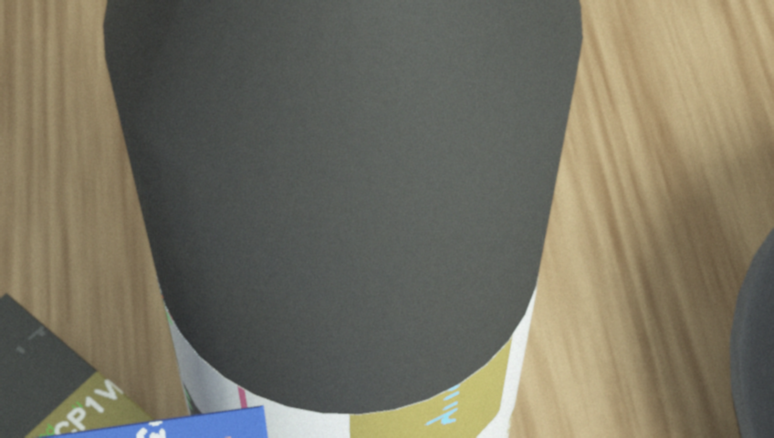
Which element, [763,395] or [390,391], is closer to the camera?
[390,391]

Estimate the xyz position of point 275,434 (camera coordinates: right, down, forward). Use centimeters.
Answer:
(-2.5, 4.8, 32.7)

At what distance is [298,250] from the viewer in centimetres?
25.7

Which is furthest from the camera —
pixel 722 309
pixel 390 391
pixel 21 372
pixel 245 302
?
pixel 722 309

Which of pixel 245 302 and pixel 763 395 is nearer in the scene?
pixel 245 302

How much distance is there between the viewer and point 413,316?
28.0 centimetres

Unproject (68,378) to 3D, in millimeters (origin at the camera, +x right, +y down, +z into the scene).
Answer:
(-98, 49, 455)

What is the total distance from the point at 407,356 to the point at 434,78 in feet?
0.245

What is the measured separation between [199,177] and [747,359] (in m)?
0.254

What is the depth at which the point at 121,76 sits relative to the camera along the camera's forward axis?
10.15 inches

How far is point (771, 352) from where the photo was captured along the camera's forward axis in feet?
1.537

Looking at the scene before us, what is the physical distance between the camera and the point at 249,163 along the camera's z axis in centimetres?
24.5

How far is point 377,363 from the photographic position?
0.962ft

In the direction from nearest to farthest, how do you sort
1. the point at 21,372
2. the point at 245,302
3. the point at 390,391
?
the point at 245,302
the point at 390,391
the point at 21,372

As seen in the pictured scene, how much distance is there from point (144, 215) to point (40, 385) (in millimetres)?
178

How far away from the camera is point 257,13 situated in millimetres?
232

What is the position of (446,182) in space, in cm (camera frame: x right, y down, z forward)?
(1.0, -0.6, 24.7)

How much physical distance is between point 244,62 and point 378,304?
0.193 feet

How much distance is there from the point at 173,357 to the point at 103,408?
4.7 centimetres

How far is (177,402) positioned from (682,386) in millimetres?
167

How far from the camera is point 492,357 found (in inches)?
12.55

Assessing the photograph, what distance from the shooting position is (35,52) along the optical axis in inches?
22.14
